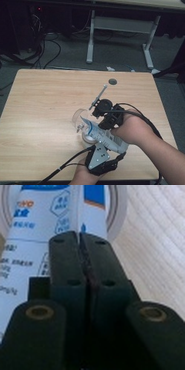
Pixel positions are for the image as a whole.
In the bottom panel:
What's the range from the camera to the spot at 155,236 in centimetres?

29.9 cm

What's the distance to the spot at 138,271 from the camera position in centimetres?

30.0 cm

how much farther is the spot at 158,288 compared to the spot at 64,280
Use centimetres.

22.2 cm

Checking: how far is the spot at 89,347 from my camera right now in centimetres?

8.8 cm

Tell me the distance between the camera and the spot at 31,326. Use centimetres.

6.9 cm

